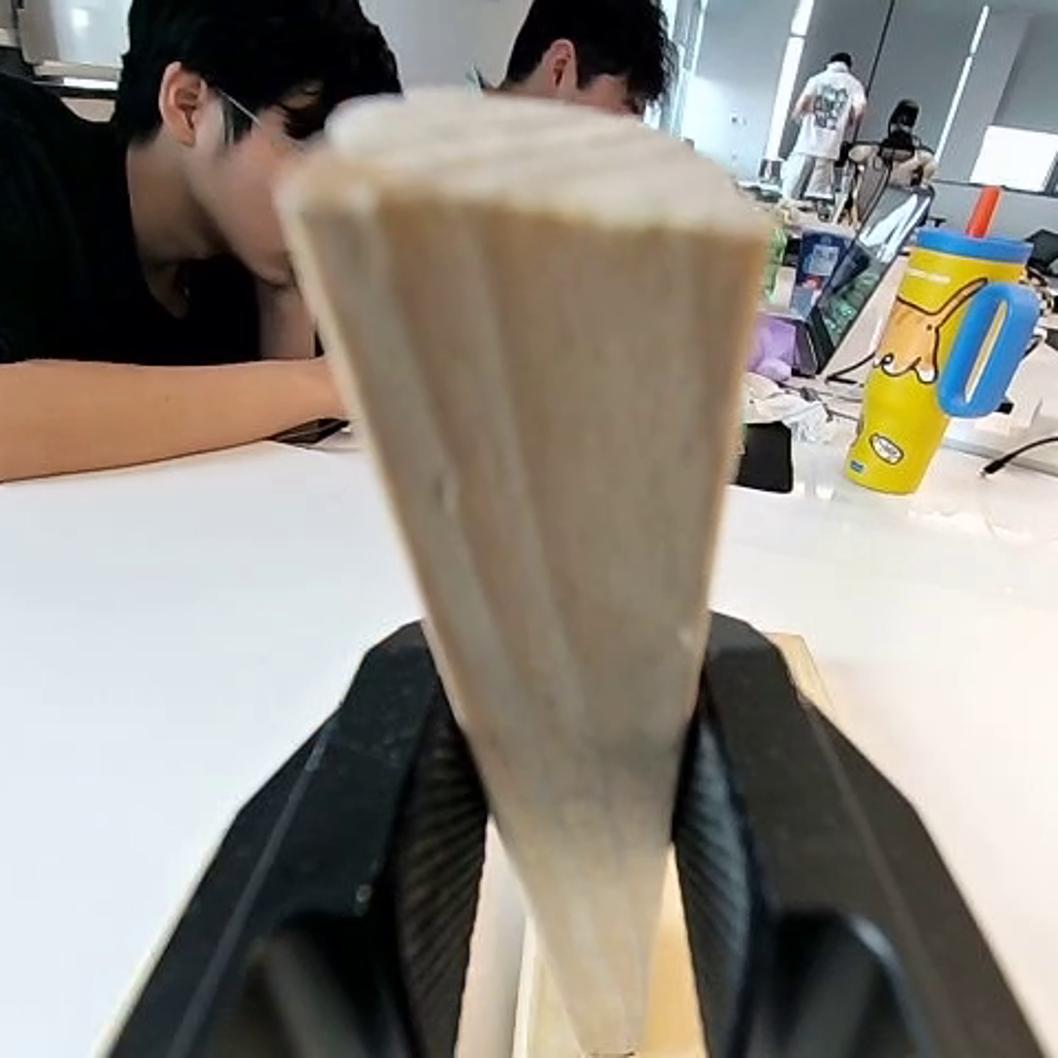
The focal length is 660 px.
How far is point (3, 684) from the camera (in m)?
0.30
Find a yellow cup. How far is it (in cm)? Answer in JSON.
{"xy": [929, 375], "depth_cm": 54.4}
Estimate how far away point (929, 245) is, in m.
0.52
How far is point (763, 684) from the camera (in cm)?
6.7
